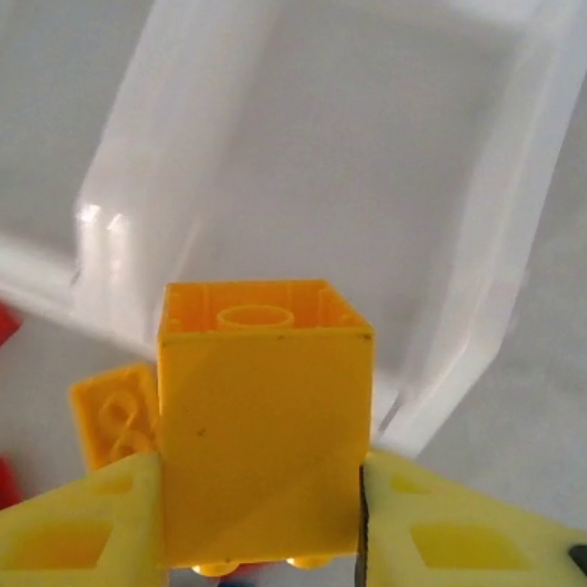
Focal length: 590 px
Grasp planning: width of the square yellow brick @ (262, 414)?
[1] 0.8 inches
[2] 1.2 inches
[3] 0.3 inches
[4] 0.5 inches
[2] 1.2 inches
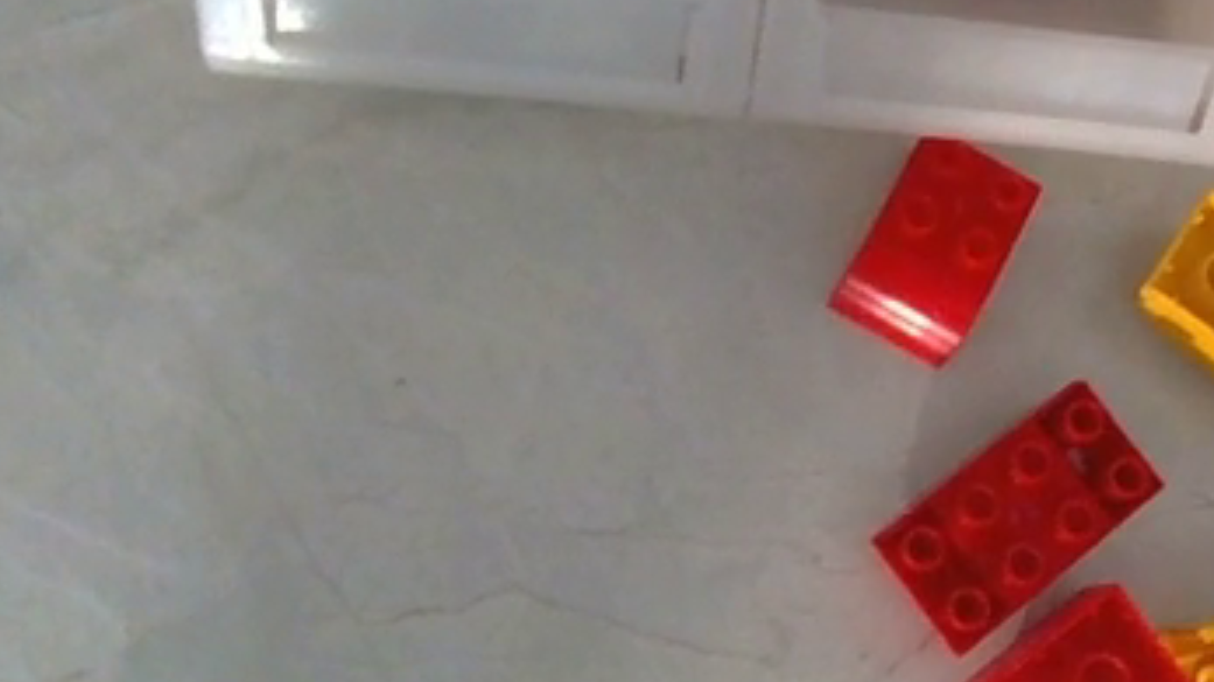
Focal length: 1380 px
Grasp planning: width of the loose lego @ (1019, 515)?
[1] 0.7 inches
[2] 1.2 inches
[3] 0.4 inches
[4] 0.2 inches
[2] 1.2 inches
